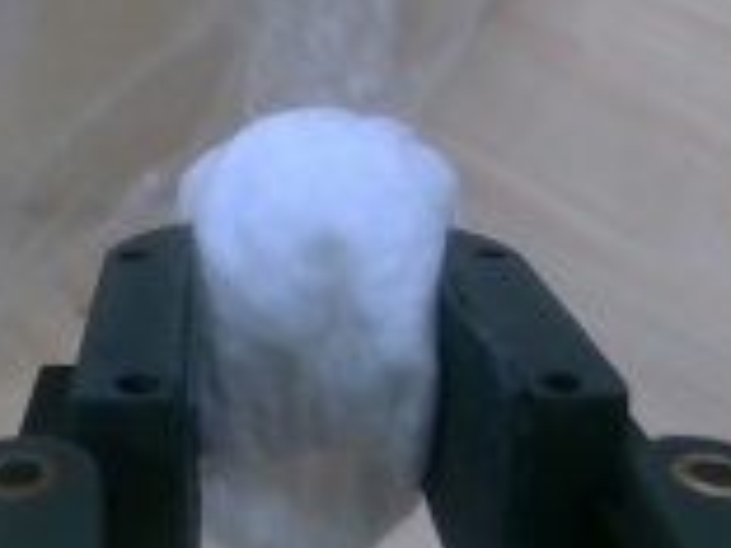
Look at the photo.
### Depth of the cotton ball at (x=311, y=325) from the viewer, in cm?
9.1

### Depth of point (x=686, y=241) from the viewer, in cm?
21.0

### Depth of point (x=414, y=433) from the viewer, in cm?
9.5

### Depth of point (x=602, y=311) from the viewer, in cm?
20.3

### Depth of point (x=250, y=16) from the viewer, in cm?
15.5

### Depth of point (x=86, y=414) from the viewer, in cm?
7.2

